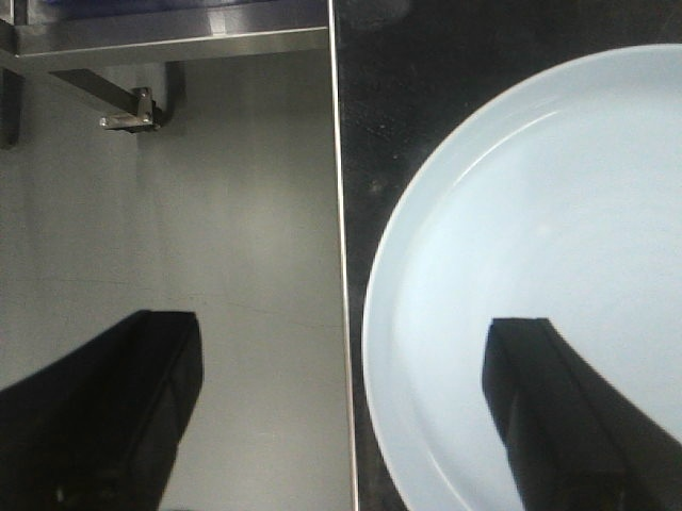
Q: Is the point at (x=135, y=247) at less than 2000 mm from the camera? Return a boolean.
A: True
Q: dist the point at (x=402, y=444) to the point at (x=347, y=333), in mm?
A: 41 mm or so.
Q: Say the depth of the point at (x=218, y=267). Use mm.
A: The depth is 1066 mm.
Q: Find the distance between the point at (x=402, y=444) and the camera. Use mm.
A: The camera is 173 mm from the point at (x=402, y=444).
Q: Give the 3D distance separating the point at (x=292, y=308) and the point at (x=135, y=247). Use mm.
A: Approximately 360 mm.
